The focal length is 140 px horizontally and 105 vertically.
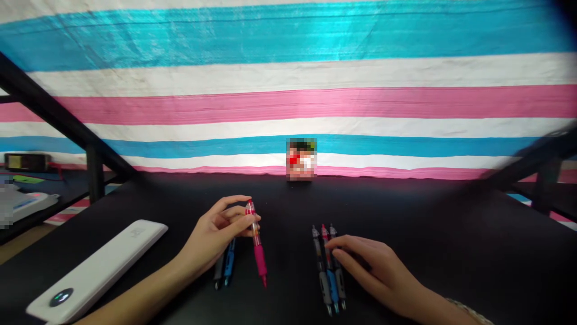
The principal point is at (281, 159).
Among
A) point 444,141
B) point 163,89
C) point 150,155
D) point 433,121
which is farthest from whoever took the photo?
point 150,155

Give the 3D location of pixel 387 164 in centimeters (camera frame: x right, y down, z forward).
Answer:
(30.3, 2.0, 39.6)

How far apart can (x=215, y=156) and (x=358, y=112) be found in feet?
1.305

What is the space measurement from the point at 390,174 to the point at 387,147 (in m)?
0.134

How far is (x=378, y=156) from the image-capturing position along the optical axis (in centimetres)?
38.3

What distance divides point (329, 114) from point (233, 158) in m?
0.298

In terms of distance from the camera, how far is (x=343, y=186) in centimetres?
41.6

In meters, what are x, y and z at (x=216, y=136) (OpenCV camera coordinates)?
(-0.160, -0.076, 0.343)

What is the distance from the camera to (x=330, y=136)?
36.3 centimetres

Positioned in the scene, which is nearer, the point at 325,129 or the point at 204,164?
the point at 325,129

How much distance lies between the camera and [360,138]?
35.3 centimetres

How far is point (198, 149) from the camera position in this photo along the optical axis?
0.374m

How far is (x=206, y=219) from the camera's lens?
0.209 m

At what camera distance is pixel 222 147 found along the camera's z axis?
0.378 m

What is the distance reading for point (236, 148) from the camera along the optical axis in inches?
15.28

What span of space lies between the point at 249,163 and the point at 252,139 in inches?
4.18

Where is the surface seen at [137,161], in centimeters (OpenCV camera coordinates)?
(-43.6, 0.8, 42.2)

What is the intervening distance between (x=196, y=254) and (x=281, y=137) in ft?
1.058

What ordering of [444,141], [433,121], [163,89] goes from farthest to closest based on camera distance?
1. [444,141]
2. [433,121]
3. [163,89]

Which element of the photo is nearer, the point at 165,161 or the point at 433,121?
the point at 433,121

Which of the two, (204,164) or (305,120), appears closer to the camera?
(305,120)

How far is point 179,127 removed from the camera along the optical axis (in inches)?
12.25

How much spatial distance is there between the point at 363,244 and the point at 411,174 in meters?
0.377
